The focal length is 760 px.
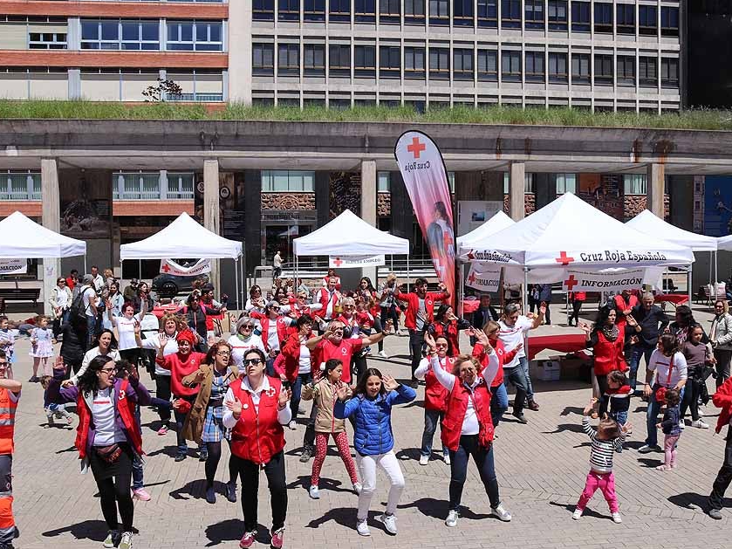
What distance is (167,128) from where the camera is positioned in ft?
88.5

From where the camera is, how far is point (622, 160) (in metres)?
29.0

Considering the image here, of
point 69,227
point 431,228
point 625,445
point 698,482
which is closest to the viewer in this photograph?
point 698,482

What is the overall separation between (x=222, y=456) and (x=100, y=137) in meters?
20.2

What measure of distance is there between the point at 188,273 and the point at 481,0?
112ft

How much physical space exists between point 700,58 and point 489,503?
165 feet

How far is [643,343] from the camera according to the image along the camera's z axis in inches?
461

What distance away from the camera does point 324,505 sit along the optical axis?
7498 millimetres

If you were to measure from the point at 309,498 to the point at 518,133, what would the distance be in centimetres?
2279

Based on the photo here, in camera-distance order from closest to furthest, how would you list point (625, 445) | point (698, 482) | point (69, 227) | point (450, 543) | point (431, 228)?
point (450, 543) < point (698, 482) < point (625, 445) < point (431, 228) < point (69, 227)

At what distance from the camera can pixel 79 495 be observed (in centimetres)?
791

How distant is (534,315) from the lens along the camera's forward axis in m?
11.0

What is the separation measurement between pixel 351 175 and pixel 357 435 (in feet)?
120

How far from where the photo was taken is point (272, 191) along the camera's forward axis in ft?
139

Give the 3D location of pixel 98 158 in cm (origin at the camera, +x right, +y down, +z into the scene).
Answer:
(-939, -407, 2703)

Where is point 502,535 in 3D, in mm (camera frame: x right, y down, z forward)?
(1202, 2303, 6689)

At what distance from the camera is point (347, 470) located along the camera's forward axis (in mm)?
7950

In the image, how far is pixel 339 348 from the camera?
9.08m

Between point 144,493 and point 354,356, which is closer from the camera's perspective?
point 144,493

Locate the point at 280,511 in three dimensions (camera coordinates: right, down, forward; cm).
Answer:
(-71, 197, 635)

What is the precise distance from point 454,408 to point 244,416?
185 cm

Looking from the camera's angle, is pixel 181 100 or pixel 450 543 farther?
pixel 181 100

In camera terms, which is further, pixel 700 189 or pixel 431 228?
pixel 700 189
